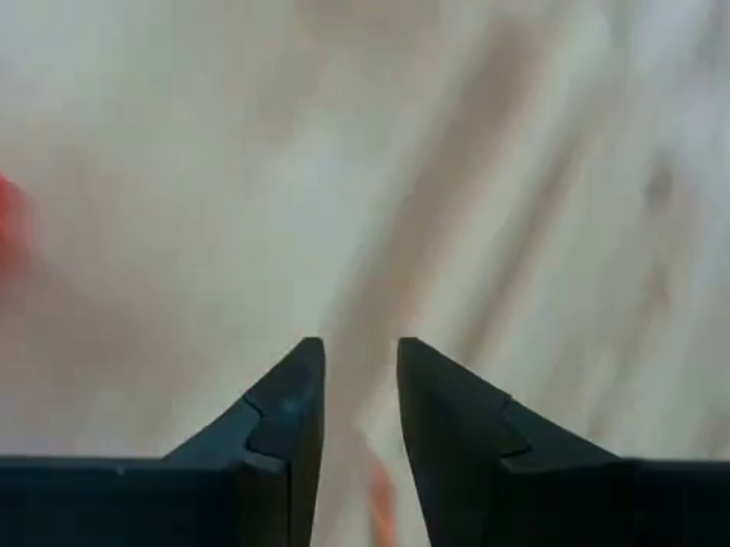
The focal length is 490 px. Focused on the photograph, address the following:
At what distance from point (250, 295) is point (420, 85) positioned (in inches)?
5.22

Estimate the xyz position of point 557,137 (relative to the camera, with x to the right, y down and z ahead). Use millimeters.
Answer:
(107, -76, 285)

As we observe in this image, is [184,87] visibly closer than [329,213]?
Yes

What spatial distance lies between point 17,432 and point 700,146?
0.410m

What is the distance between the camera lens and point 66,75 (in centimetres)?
17.6

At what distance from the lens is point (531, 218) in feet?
0.907

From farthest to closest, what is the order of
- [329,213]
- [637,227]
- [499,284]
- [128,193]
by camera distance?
[637,227] → [499,284] → [329,213] → [128,193]

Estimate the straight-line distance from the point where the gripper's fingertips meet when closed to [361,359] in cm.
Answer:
12.3

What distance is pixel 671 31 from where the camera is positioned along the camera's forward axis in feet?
1.072

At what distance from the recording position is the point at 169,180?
19.3 centimetres

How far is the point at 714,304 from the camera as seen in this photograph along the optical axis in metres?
0.345

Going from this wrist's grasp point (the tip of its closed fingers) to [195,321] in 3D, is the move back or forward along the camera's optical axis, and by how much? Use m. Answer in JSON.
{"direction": "forward", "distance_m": 0.088}

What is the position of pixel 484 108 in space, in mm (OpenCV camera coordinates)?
(61, -86, 263)

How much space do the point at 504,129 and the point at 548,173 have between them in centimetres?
3.7

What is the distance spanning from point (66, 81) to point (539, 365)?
26.2cm

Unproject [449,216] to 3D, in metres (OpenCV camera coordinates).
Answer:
(0.042, -0.029, 0.253)

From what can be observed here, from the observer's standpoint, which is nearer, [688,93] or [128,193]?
[128,193]

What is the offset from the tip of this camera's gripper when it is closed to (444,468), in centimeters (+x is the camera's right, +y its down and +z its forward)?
(1.2, 1.0, -3.2)

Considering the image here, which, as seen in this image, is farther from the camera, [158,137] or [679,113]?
[679,113]

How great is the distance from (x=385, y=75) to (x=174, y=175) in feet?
0.366

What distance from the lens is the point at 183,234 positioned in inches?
7.70

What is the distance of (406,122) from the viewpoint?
0.794 feet

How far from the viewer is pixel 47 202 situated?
0.173 meters

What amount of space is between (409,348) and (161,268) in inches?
5.18

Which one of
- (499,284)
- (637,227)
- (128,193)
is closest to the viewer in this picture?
(128,193)

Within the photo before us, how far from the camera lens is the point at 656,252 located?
0.321 metres

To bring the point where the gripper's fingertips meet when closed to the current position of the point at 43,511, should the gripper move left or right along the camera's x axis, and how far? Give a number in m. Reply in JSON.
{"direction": "left", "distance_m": 0.023}
